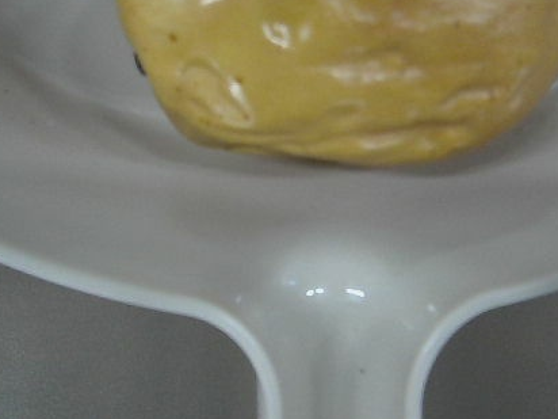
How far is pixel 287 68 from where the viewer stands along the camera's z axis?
117 millimetres

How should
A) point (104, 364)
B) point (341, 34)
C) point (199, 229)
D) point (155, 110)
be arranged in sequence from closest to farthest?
point (341, 34), point (199, 229), point (155, 110), point (104, 364)

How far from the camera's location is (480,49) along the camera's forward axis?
118mm

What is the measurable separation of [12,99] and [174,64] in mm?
50

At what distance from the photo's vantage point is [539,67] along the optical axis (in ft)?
0.409

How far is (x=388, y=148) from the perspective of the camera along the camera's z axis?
127 millimetres

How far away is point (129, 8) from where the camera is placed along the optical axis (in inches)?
4.89

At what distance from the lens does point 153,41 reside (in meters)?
0.123

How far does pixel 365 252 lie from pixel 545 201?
42 mm

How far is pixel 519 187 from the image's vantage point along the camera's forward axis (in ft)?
0.474

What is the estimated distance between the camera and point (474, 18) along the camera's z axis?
11.7 cm

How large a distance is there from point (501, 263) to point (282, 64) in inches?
2.34

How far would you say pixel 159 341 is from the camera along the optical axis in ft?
0.609

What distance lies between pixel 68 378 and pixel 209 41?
11.9 centimetres

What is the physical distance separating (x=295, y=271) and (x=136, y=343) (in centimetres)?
7.3

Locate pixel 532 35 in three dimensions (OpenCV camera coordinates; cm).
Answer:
(4.9, -3.4, 12.1)

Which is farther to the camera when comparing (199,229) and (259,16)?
(199,229)

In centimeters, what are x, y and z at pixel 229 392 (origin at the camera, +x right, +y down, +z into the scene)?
(-1.5, 5.6, 19.3)

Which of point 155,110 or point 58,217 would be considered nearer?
point 58,217

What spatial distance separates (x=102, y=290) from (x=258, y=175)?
48 mm

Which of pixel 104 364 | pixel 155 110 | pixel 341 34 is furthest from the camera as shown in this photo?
pixel 104 364

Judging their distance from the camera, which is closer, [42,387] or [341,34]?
[341,34]

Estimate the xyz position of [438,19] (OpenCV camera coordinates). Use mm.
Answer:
(29, -35, 115)
